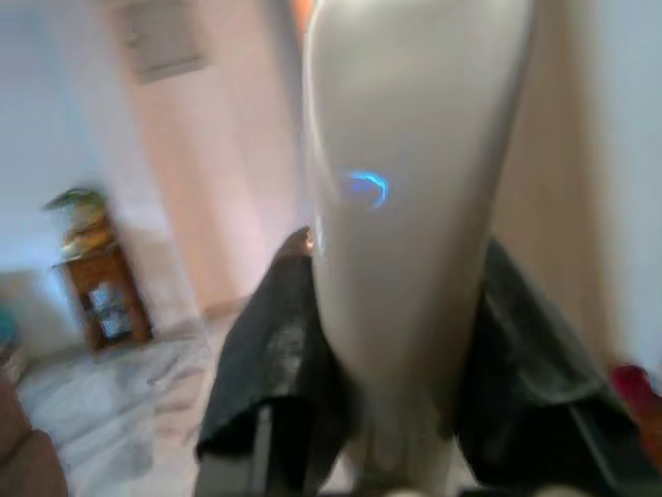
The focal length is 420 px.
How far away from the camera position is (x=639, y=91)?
2.743 ft

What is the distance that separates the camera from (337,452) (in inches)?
2.52

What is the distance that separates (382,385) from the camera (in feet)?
0.193

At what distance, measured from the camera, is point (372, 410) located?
0.199 ft

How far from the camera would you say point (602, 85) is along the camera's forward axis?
90.6cm

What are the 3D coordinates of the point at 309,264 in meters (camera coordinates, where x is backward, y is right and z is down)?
(-0.065, -0.003, 0.003)

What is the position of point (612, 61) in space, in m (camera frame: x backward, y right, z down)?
(-0.877, 0.590, -0.379)

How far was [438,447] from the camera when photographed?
0.065 m

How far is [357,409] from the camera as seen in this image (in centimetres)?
6.1

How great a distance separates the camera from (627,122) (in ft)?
2.852

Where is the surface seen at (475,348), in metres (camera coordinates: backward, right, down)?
(-0.061, 0.021, 0.015)

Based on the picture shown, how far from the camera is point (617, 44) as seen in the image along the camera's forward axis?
2.826 feet

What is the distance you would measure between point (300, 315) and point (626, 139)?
3.465 ft
